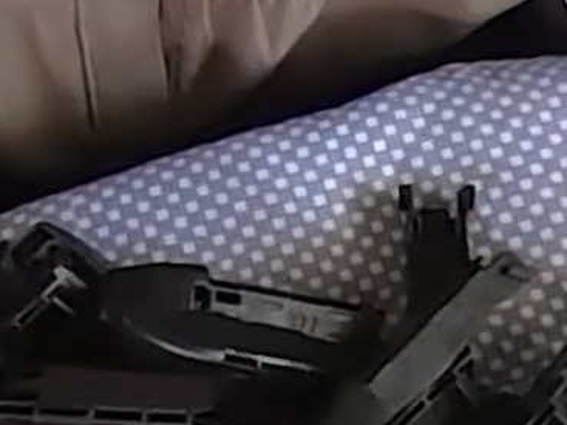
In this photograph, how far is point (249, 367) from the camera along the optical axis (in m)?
0.232

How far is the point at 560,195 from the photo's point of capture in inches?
10.57

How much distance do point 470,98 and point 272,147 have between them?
0.176ft

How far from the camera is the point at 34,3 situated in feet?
0.960

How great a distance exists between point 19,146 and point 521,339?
15.7 centimetres

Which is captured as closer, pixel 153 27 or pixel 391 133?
pixel 391 133

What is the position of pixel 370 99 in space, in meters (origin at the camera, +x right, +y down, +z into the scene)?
(0.023, -0.030, 0.280)

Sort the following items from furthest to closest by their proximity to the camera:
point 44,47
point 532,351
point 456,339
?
point 44,47, point 532,351, point 456,339

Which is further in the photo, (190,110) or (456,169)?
(190,110)

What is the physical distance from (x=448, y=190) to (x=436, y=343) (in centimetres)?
5.2

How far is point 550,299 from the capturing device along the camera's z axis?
264mm

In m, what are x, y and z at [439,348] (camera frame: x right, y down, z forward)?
(0.034, 0.029, 0.234)

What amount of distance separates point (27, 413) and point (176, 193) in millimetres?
76

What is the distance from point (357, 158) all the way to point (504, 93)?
43 millimetres

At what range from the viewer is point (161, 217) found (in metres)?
0.271

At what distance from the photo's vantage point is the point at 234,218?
27.1 cm

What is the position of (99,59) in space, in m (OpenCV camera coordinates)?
(-0.054, -0.045, 0.311)

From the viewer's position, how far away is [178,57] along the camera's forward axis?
0.314 meters

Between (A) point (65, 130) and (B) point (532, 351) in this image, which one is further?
(A) point (65, 130)

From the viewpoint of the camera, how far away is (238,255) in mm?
269

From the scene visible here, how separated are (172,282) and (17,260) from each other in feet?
0.124

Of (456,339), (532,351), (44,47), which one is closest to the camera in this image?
(456,339)

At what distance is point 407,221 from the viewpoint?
271 mm
